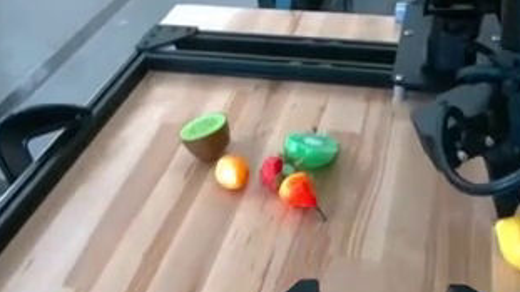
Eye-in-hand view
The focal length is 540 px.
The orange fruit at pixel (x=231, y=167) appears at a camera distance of 0.50 m.
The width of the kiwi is 0.05 m.
